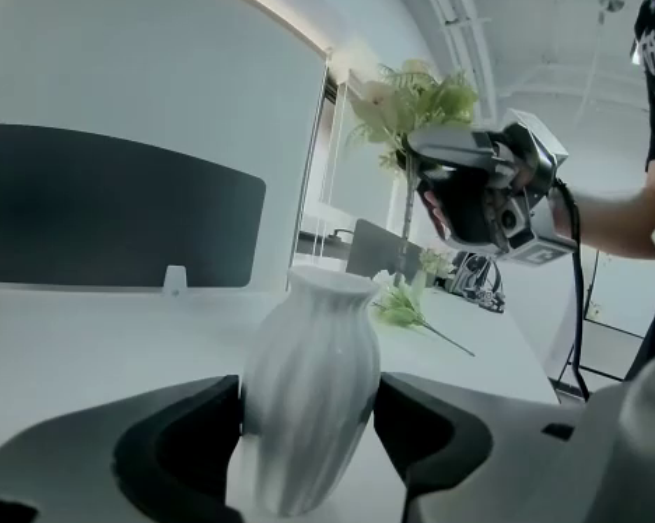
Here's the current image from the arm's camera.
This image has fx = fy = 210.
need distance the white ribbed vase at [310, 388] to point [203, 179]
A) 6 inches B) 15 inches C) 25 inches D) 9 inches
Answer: B
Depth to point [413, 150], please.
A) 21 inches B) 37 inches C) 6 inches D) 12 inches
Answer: C
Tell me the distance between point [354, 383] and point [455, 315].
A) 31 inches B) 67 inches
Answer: A
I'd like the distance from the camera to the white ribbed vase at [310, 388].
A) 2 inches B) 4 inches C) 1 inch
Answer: A
